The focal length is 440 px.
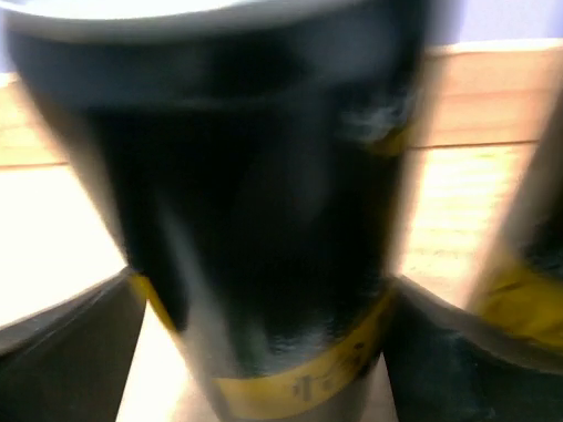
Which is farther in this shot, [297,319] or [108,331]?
[108,331]

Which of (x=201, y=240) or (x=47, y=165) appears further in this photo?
(x=47, y=165)

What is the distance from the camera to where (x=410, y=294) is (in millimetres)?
113

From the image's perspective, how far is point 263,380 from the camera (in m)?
0.101

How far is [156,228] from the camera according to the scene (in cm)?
7.2

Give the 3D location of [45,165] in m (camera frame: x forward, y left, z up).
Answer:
(0.256, 0.140, 0.027)

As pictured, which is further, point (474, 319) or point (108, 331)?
point (108, 331)

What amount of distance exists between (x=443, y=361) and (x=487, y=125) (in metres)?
0.180

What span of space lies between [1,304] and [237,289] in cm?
16.6

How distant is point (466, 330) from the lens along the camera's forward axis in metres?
0.088

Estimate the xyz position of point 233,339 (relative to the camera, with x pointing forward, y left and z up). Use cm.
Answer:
(9.0, 1.0, -2.7)

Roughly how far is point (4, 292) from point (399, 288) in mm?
178

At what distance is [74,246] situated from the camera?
0.698ft

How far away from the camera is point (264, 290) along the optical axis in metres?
0.080

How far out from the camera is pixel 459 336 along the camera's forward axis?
0.085 meters

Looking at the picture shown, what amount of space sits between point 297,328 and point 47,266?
16.4cm

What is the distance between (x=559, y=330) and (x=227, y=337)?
0.068 m

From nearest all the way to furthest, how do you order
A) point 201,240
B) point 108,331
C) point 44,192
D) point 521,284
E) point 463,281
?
point 201,240
point 521,284
point 108,331
point 463,281
point 44,192

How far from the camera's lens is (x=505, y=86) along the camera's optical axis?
21.8 cm

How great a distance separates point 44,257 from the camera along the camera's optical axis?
0.209m

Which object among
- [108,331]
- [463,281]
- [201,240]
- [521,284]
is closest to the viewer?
[201,240]

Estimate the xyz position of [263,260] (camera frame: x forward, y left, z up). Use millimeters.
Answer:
(75, 3, -9)
